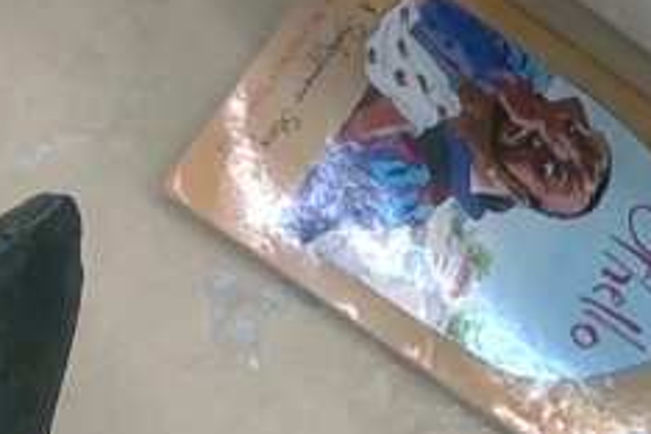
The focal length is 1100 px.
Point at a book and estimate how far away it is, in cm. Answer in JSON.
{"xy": [421, 157], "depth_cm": 38.7}
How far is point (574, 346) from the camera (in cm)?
38.1
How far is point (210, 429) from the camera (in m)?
0.36
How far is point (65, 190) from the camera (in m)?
0.37
